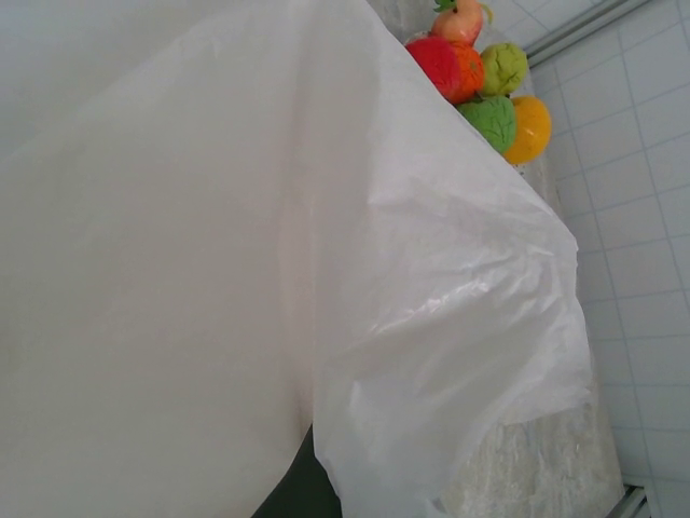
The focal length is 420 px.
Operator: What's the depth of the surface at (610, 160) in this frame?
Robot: 26.5 inches
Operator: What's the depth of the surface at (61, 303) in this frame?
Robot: 7.9 inches
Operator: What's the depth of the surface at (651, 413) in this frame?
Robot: 24.6 inches
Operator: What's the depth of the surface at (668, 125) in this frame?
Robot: 24.3 inches
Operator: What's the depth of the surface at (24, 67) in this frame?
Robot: 8.4 inches
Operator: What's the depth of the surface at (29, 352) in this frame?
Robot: 7.4 inches
